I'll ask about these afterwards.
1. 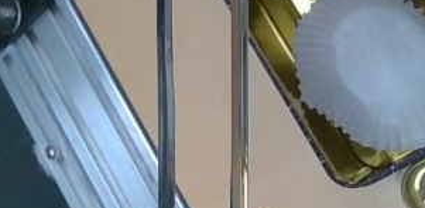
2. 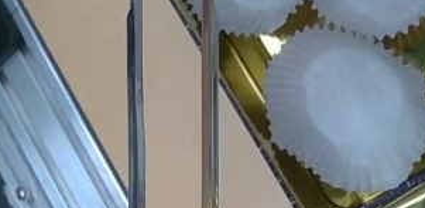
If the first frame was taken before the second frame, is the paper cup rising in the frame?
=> No.
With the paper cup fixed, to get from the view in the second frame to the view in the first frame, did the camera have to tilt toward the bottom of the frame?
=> Yes.
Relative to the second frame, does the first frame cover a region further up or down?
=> Down.
